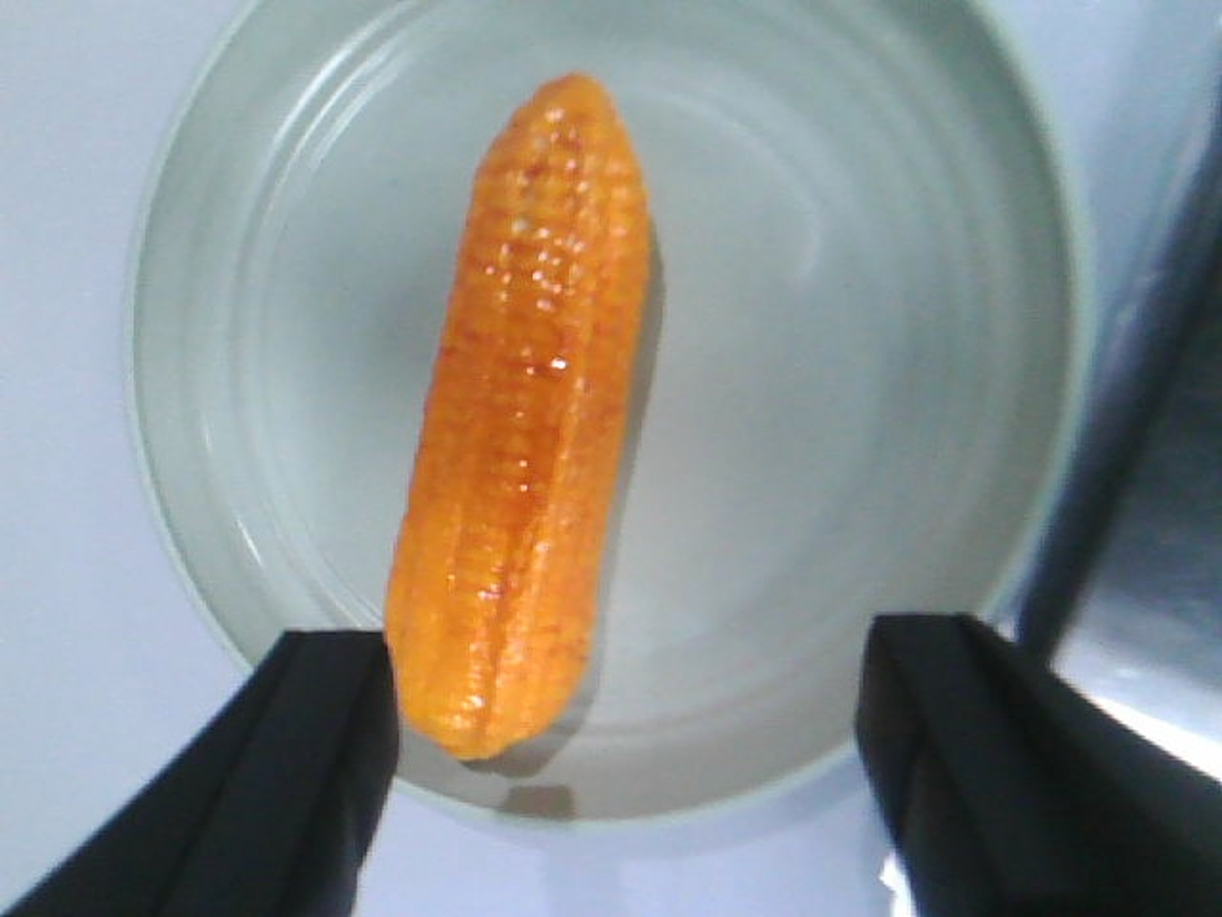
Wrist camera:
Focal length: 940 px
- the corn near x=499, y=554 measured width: 0.04 m
